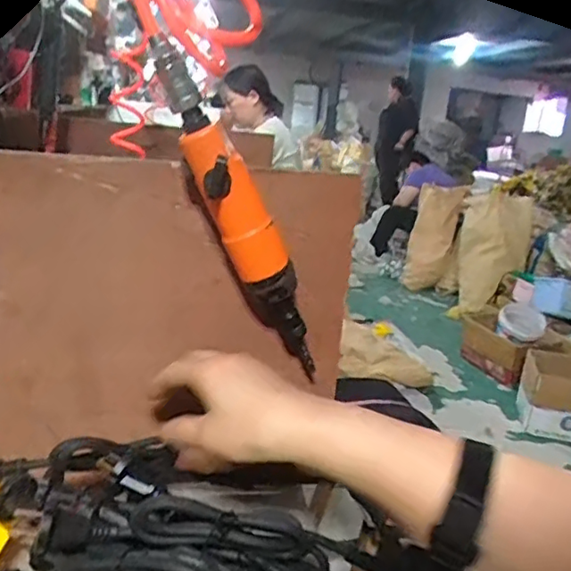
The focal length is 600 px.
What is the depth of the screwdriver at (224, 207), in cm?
43.4
